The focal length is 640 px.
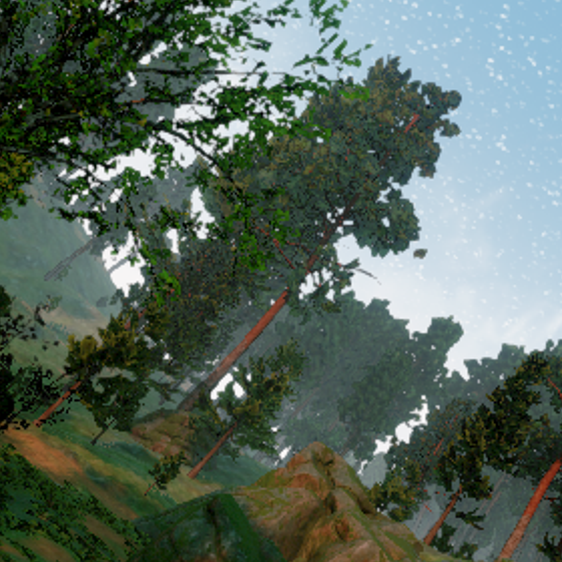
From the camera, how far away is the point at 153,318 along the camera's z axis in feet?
153

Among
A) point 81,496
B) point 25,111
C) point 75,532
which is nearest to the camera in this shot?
point 25,111

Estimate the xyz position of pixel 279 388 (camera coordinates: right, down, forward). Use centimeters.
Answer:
(-5, 1012, 6455)

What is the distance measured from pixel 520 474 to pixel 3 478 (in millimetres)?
52687

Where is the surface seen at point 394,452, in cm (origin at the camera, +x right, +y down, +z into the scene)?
(1288, 1890, 7507)

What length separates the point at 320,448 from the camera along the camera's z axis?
47829 millimetres

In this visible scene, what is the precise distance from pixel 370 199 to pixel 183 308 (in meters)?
26.4

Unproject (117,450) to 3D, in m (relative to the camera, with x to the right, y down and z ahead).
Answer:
(-14.61, 14.78, 59.88)

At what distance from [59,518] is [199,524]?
231 inches

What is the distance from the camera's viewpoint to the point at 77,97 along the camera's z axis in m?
13.8

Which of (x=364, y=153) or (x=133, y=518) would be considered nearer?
(x=133, y=518)

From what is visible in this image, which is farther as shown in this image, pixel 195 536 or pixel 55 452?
pixel 55 452

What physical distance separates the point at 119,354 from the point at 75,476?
8657mm

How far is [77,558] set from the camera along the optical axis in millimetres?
24873

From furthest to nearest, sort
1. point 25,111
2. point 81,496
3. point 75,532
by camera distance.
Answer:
point 81,496, point 75,532, point 25,111

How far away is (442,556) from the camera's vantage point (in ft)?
141

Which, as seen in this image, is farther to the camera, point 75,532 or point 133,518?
point 133,518

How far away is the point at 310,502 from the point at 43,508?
1822 centimetres

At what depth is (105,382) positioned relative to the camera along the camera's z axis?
45.7 m

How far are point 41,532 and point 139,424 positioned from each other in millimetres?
49133

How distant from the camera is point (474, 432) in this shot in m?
47.2

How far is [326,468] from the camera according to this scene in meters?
47.7

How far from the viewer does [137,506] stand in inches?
1702
